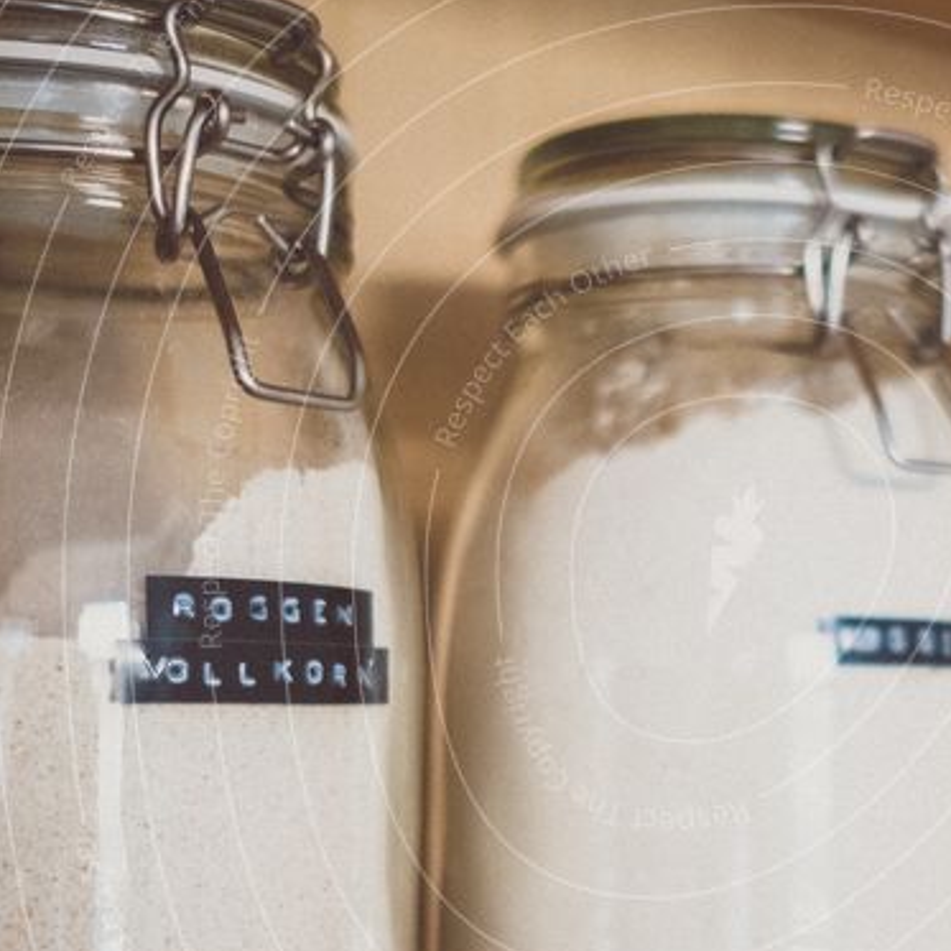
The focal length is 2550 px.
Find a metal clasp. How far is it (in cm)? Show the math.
Pixel: (205, 225)
Edge pixels: (195, 1), (307, 404)
Apparent span = √((307 - 195)² + (404 - 1)²) = 418 px
Real span ≈ 7.4 cm
Depth = focal length · real span / apparent span = 2550 · 7.4 / 418 = 45.1 cm
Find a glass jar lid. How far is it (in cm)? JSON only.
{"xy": [745, 207], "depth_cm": 48.8}
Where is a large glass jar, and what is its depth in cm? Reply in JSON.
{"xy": [727, 689], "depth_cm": 47.2}
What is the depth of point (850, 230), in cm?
49.1
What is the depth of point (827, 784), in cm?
47.6
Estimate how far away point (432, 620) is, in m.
0.49
